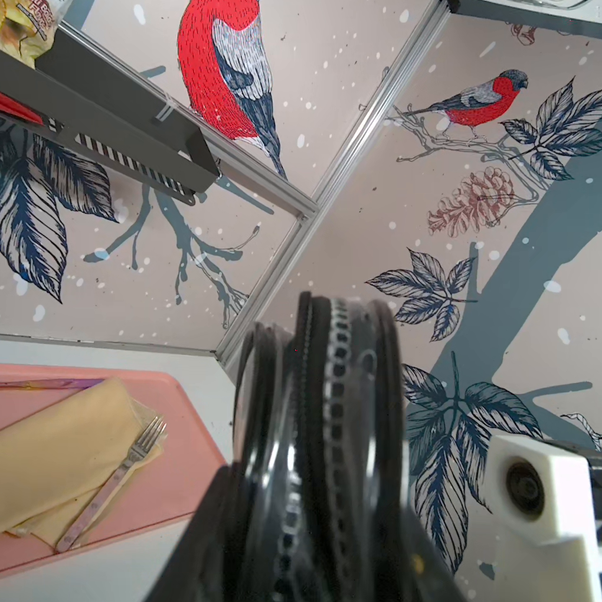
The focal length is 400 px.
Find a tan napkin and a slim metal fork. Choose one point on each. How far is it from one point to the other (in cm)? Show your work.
Tan napkin: at (40, 467), depth ≈ 45.7 cm
Slim metal fork: at (146, 440), depth ≈ 58.3 cm
Difference in the image plane ≈ 7.8 cm
Depth difference = 58.3 - 45.7 = 12.6 cm
Total distance = √(difference in the image plane² + depth difference²) = √(7.8² + 12.6²) = 14.8 cm
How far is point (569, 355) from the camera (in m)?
0.64
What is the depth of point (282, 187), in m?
0.86
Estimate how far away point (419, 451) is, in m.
0.73
